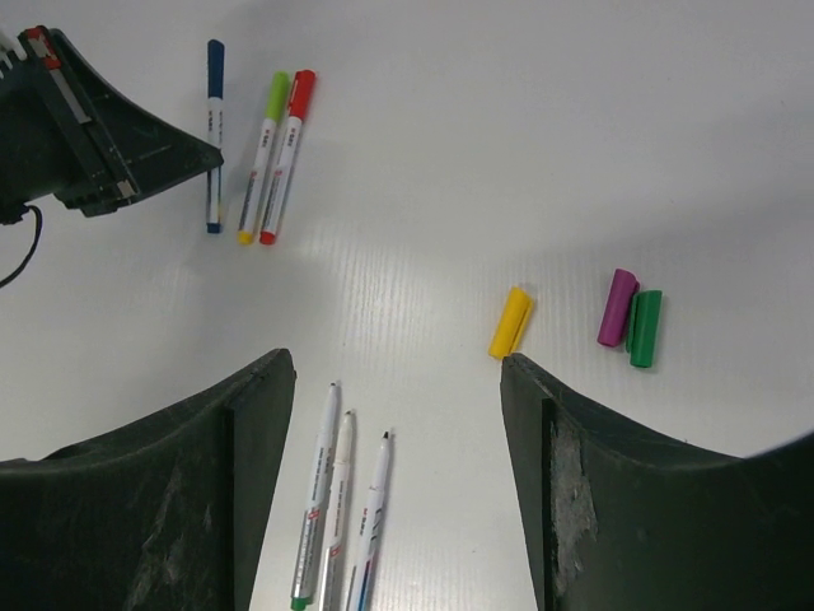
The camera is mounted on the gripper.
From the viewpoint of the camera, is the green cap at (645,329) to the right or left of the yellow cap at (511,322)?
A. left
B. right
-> B
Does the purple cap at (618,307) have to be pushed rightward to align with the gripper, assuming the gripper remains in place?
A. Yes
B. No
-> B
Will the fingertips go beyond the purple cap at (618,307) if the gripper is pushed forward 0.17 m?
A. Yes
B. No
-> A
